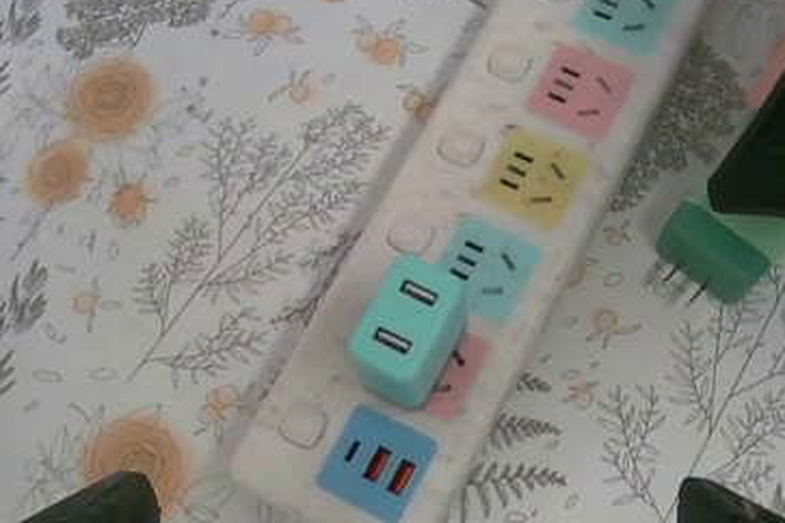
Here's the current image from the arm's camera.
1. Where does the green plug sit, left or right, with respect to the gripper?
[1] left
[2] right
2
2. Is the white power strip less than 100 mm from the gripper's fingertips?
[1] No
[2] Yes
1
3. Robot self-check: advance 300 mm in gripper direction; still short of the green plug?
[1] Yes
[2] No
2
